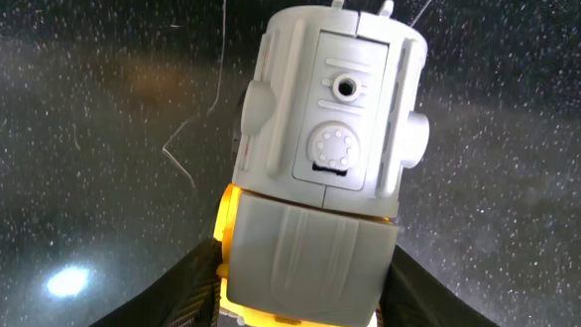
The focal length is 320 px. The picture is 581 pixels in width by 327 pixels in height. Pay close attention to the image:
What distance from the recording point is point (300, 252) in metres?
0.082

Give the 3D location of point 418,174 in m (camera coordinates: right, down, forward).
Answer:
(0.060, 0.005, 0.153)

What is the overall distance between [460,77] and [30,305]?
231 mm

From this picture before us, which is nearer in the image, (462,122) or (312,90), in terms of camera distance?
(312,90)

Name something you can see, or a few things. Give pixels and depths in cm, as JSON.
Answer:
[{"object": "grey robot toy", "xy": [322, 173], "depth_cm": 8.2}]

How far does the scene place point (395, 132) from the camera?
0.081 meters

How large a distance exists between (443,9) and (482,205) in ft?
0.321

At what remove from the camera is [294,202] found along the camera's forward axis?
8.3 cm

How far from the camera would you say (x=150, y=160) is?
0.497 ft

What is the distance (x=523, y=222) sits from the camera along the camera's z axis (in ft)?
0.498

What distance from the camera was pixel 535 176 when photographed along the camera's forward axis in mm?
154

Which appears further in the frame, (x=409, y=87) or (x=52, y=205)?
(x=52, y=205)

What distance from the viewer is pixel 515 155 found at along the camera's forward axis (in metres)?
0.155

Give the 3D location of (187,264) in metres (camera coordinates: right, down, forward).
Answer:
(-0.026, 0.026, 0.081)

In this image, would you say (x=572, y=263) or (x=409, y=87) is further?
(x=572, y=263)

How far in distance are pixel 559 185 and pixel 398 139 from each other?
12.4 cm

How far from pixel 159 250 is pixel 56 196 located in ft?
0.187

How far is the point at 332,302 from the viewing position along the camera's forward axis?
84 mm
